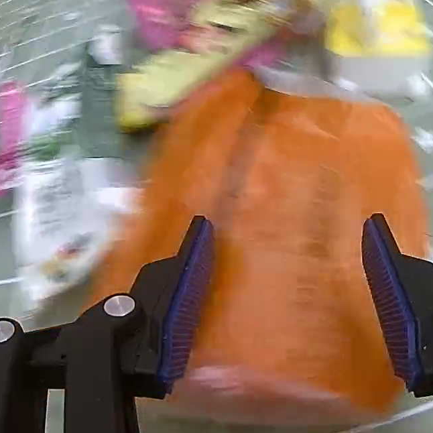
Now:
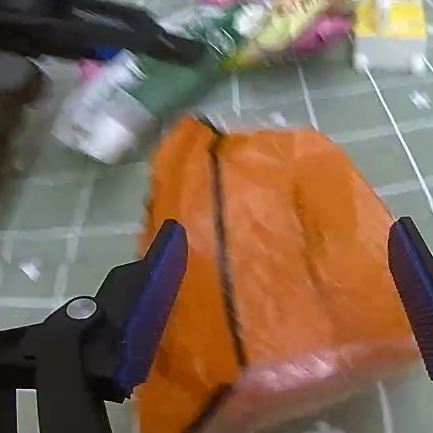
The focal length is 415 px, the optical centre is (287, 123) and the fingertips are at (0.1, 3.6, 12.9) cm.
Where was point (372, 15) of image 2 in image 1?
[354, 22]
